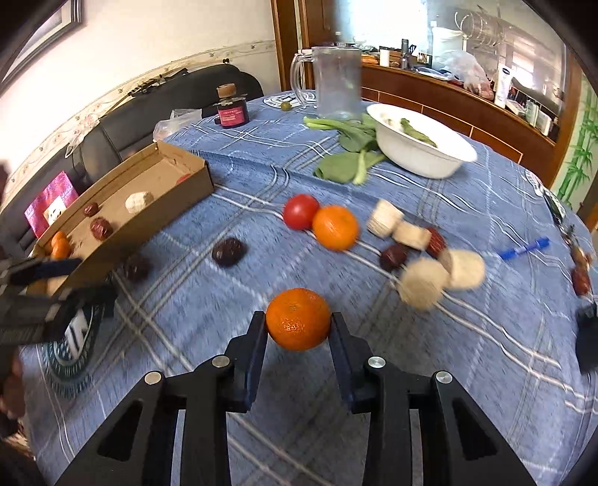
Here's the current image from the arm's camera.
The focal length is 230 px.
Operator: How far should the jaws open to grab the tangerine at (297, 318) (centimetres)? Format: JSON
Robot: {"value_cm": 3.1}
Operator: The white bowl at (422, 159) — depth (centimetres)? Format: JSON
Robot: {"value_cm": 21.0}
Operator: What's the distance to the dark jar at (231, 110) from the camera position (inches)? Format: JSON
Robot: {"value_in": 14.0}
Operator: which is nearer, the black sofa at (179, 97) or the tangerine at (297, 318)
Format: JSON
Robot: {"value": "tangerine"}
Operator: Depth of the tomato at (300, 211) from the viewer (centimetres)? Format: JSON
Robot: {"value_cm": 18.1}
